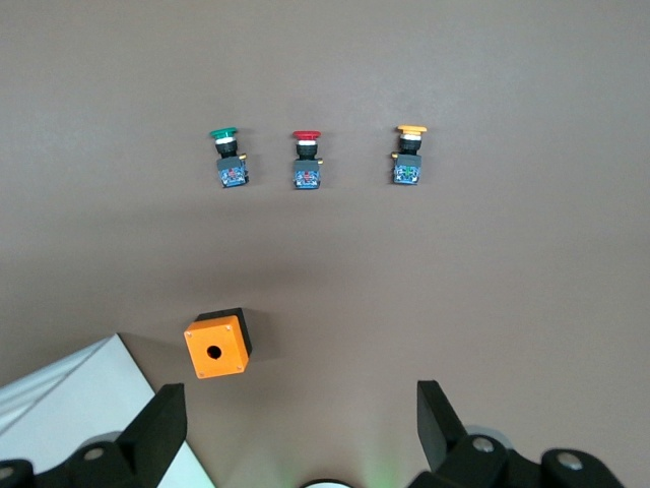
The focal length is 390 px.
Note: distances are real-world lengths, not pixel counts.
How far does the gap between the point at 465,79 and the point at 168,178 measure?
1.438 ft

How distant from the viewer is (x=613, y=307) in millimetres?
598

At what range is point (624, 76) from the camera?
1.695 feet

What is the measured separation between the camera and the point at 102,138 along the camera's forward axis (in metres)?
0.560

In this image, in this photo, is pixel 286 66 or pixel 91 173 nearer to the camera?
pixel 286 66

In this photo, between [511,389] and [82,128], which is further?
[511,389]

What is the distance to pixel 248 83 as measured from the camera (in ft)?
1.756

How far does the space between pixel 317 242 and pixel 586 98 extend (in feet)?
1.370

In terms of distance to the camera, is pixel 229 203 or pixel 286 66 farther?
pixel 229 203

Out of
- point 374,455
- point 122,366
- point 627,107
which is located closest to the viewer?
point 627,107

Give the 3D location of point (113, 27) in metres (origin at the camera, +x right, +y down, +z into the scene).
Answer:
(-0.288, -0.292, 0.523)

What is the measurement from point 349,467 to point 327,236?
1.376 feet

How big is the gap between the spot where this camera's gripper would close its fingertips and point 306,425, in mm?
564

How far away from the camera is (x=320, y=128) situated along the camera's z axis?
1.793 feet

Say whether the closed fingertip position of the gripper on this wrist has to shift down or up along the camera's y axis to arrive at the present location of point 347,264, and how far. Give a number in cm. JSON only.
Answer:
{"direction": "up", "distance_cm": 3.1}

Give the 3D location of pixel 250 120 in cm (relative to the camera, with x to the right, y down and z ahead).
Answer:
(-10.7, -17.4, 54.7)

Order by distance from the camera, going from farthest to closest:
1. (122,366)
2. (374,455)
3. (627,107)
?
(374,455) > (122,366) > (627,107)

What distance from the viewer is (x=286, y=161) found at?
56.0 centimetres

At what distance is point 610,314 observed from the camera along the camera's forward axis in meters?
0.601

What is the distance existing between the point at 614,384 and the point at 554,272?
22.7 centimetres

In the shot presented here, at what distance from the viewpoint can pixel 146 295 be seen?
2.026 feet

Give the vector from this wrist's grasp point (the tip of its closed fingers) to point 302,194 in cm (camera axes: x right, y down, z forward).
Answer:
(-2.6, -13.4, 40.7)

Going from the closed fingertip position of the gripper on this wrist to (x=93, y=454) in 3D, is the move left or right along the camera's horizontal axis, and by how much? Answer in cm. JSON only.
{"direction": "left", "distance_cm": 5.0}

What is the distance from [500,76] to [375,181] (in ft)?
0.705

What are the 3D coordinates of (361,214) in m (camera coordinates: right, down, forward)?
(0.049, -0.046, 0.575)

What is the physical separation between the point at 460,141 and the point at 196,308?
18.42 inches

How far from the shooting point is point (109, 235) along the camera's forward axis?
0.595 m
